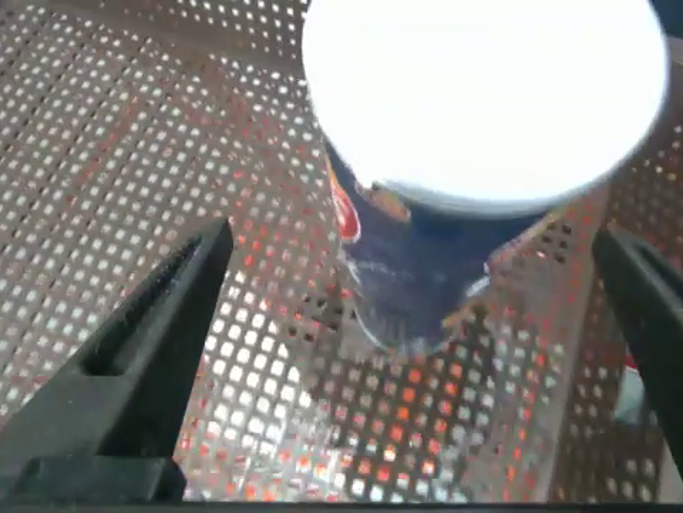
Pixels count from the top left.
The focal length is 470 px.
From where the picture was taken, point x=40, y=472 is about 0.068 metres away.
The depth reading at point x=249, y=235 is 0.317 metres.
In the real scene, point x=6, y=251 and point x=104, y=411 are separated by 0.308 metres, point to point.
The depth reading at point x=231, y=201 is 0.326 metres.
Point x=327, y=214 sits 0.314 metres from the camera.
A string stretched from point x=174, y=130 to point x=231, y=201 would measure 0.076 metres.
